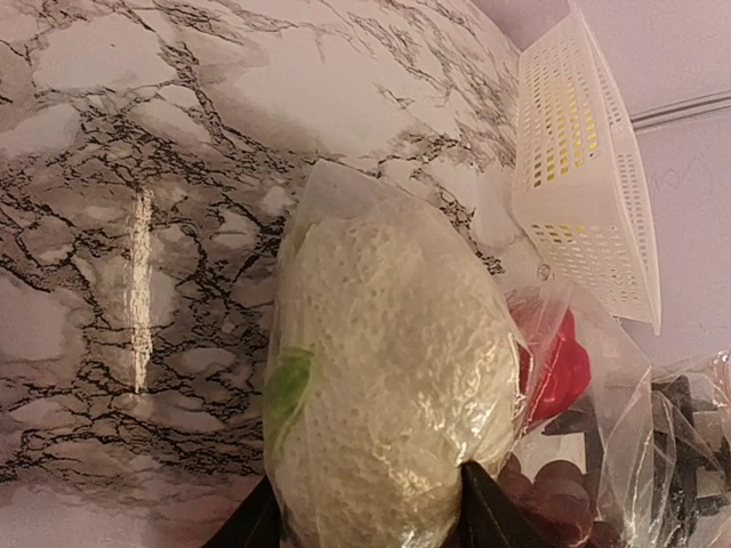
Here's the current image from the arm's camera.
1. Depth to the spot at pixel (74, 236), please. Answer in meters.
roughly 0.101 m
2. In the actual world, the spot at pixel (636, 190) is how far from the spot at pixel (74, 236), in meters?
roughly 0.589 m
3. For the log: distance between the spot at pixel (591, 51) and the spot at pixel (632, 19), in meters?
roughly 0.262 m
